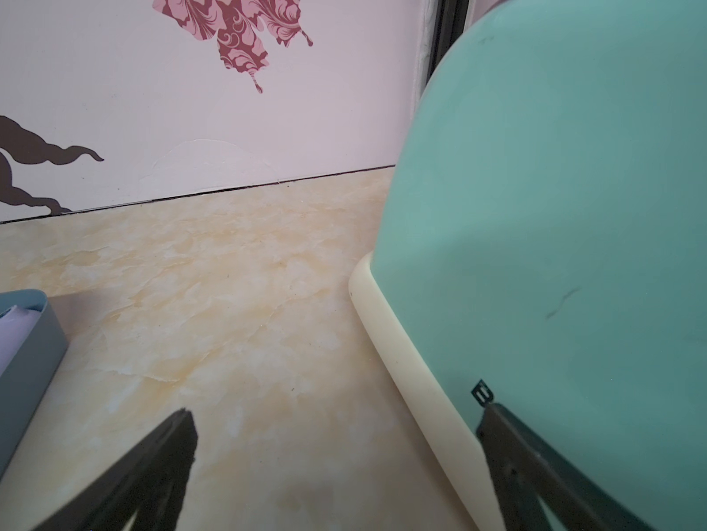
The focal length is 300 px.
Operator: Along the approach vector, what's the offset from the TCP to the box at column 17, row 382?
1) 4.0 centimetres
2) 7.0 centimetres
3) 2.3 centimetres
Robot: 2
Operator: Tell me whether the box is left or right of the end effector.
1) left
2) right
Robot: 1
